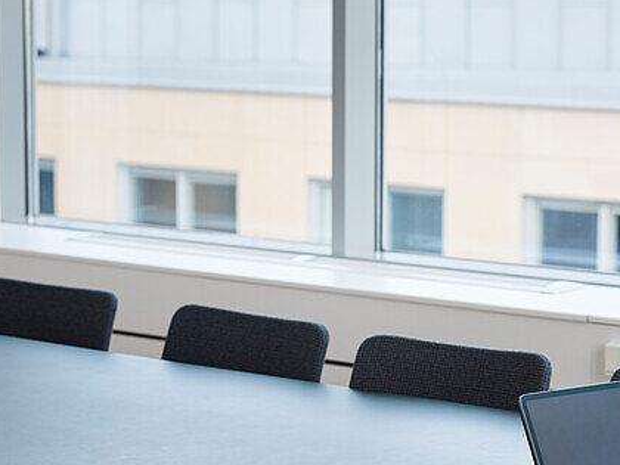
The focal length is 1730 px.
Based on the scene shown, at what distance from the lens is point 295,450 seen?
11.8 feet

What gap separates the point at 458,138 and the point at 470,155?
81 millimetres

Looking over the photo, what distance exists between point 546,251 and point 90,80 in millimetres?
2249

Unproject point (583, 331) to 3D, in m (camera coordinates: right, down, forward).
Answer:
(0.81, 0.29, 5.09)

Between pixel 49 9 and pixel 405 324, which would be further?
pixel 49 9

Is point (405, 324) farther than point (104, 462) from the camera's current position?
Yes

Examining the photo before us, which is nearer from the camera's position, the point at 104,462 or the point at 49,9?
the point at 104,462

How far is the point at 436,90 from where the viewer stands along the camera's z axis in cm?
623

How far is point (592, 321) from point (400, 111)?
1.54 m

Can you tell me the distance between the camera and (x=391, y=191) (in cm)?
639

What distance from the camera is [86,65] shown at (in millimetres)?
7260

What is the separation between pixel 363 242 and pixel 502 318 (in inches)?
47.0

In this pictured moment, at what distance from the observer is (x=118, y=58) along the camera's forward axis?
7.16 metres

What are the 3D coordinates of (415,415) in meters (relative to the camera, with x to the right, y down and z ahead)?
(0.24, 0.42, 3.93)

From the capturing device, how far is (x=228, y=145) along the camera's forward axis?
685 cm

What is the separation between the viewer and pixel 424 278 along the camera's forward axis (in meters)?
5.94

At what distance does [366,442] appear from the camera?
3.67m

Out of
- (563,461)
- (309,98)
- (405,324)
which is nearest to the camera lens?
(563,461)

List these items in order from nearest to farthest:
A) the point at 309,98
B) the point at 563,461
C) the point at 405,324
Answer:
the point at 563,461, the point at 405,324, the point at 309,98

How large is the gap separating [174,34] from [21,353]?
2513 mm

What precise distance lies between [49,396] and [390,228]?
2426mm

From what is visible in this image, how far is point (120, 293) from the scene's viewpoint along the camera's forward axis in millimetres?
6276

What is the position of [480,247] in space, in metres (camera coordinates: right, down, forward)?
(0.60, 0.05, 6.14)
